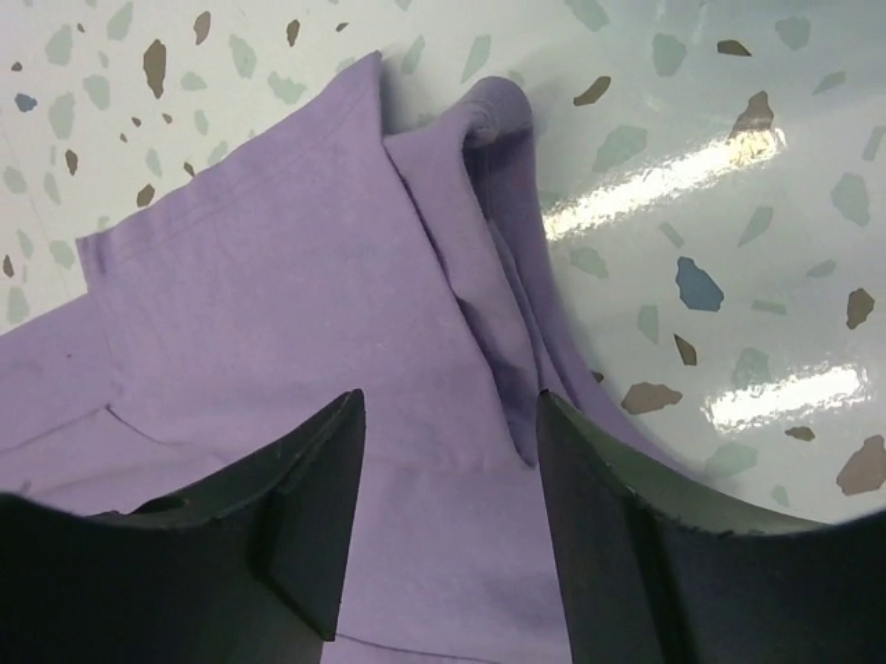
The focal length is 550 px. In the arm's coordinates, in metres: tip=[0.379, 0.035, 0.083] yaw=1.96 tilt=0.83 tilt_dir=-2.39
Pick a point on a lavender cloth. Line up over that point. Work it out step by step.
Lavender cloth: at (339, 259)
Going straight down, the gripper lands at: (507, 371)
Offset right in the image ~ -0.069 m
Offset up in the image ~ 0.042 m
Image right, in the arm's axes = (cos(yaw), sin(yaw)) = (cos(1.96), sin(1.96)) = (-0.379, 0.925)
Image up, in the arm's axes = (-sin(yaw), cos(yaw)) = (-0.925, -0.379)
Move = offset right * image right + offset up * image up = -0.069 * (-0.379, 0.925) + 0.042 * (-0.925, -0.379) = (-0.013, -0.080) m
New position = tip + move = (0.379, 0.035) + (-0.013, -0.080) = (0.366, -0.045) m
Distance to move = sqrt((-0.013)**2 + (-0.080)**2) = 0.081 m
Lined up before the move (within 0.02 m)? 0.081 >= 0.02, so no
